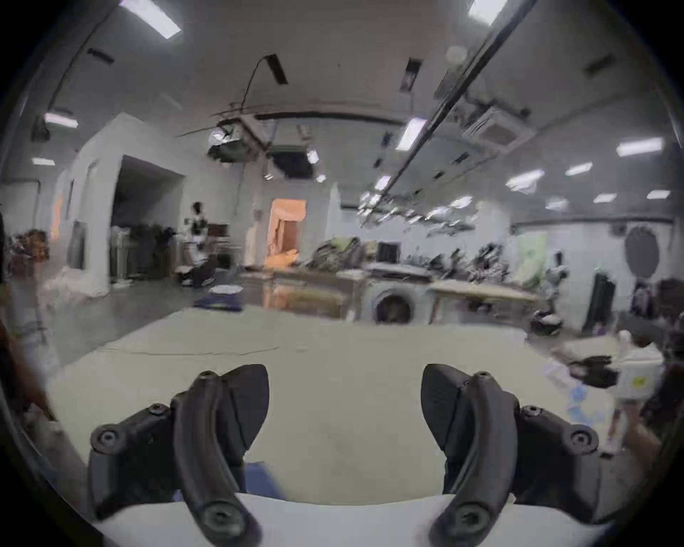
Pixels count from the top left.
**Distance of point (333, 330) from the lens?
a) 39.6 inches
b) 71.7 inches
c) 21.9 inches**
a

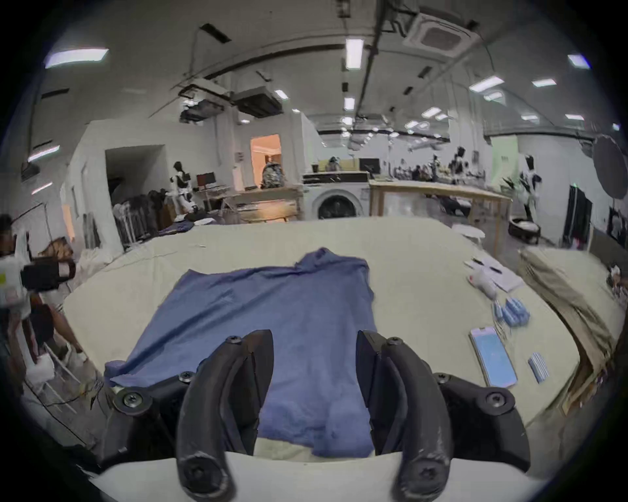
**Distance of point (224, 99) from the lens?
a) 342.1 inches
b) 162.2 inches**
b

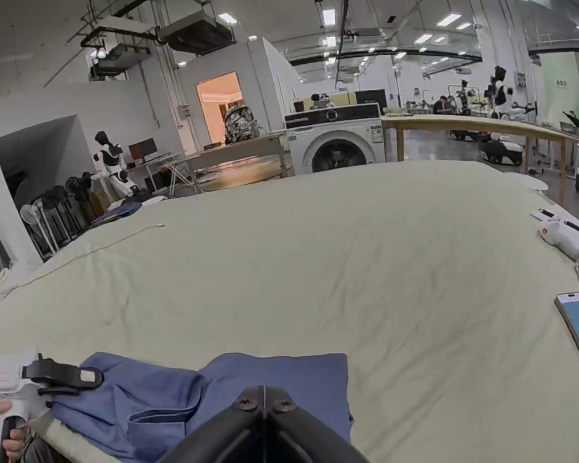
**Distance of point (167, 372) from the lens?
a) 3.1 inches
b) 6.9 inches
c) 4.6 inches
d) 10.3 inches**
d

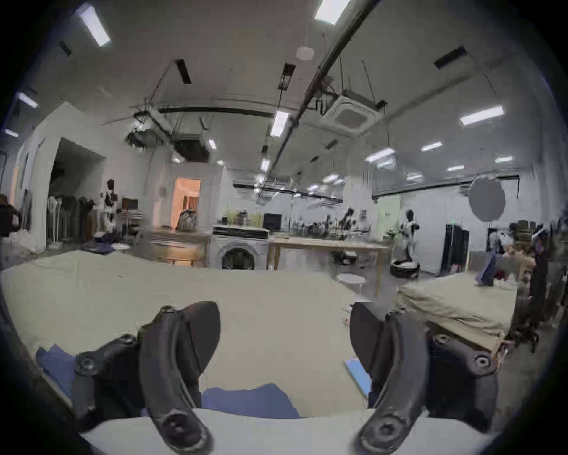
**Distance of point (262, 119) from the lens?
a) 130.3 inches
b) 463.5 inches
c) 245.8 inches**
c

